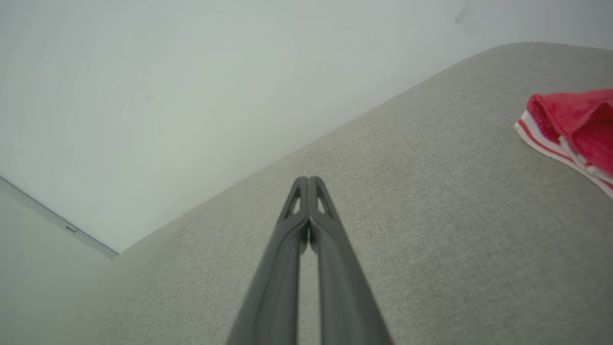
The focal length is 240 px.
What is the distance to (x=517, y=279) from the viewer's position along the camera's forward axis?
5.40 inches

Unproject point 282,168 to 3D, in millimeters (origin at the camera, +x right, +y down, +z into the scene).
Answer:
(-42, -2, 435)

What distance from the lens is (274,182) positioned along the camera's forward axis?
407mm

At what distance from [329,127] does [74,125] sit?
73.0cm

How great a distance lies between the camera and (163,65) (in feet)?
1.861

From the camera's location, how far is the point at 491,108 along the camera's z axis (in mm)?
256

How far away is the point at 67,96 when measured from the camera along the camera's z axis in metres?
0.600

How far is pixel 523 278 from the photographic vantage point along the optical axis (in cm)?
13.6

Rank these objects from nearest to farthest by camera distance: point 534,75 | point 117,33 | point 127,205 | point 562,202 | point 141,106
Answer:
point 562,202
point 534,75
point 117,33
point 141,106
point 127,205

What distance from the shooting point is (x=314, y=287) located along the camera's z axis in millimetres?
204

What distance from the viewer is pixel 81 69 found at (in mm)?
567

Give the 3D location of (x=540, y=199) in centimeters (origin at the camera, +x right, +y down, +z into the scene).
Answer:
(17.0, 2.2, 16.1)

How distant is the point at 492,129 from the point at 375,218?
152mm

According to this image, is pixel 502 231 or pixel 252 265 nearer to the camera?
pixel 502 231

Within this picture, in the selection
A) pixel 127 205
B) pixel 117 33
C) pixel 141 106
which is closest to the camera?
pixel 117 33

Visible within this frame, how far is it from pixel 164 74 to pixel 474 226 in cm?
69.0

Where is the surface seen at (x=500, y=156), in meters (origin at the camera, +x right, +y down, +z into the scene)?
(0.175, -0.012, 0.203)

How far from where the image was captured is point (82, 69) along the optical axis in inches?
22.32

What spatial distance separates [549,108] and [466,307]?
162mm

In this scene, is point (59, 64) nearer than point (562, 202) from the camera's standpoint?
No

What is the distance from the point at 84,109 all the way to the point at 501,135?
90.5 centimetres

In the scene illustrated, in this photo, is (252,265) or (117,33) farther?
(117,33)

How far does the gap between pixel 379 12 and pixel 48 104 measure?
0.902 m
